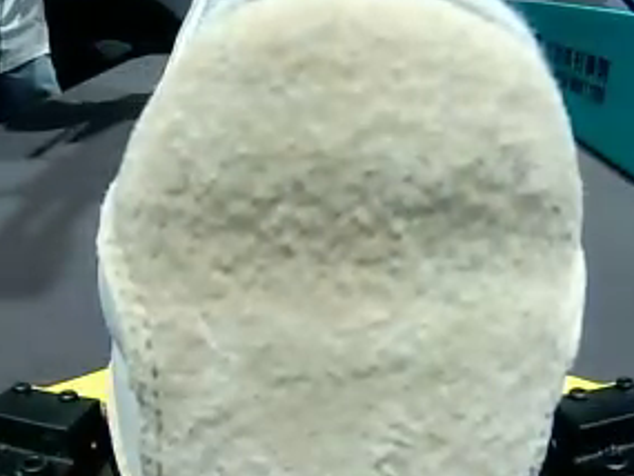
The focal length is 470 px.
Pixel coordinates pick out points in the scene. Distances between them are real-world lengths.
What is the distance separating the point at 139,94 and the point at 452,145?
0.562 metres

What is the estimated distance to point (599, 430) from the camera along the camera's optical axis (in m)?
0.065

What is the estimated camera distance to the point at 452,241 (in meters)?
0.051

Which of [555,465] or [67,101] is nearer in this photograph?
[555,465]

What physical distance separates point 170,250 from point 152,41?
8.511 feet

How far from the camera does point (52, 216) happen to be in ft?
0.830

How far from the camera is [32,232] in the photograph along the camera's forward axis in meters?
0.234

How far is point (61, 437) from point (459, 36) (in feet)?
0.272

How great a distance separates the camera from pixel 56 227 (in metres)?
0.240

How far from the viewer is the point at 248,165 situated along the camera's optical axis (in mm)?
49

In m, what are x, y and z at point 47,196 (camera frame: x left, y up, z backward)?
(0.178, 0.024, -0.276)

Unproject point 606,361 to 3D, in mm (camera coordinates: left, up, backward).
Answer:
(-115, -52, -160)

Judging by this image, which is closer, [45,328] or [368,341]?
[368,341]

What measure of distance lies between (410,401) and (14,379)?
0.154 metres

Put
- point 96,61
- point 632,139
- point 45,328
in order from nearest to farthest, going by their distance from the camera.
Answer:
point 45,328 → point 632,139 → point 96,61

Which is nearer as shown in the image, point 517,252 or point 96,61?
point 517,252

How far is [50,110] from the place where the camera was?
47.1 cm

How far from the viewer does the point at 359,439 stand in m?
0.052

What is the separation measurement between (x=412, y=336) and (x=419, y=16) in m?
0.036

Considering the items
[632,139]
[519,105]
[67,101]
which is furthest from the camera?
[67,101]

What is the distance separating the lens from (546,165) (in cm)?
5.1

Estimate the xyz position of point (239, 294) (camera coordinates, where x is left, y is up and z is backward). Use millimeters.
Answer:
(9, -6, -52)

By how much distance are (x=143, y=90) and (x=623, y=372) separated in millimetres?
590
